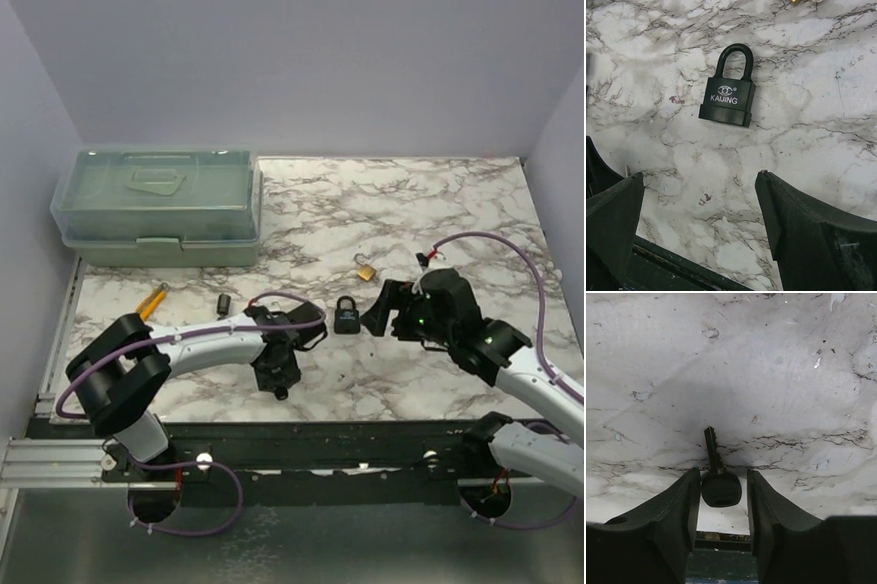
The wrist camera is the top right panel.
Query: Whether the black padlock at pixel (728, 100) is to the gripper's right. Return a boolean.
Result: true
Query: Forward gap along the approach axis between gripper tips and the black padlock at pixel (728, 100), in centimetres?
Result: It's 11.8 cm.
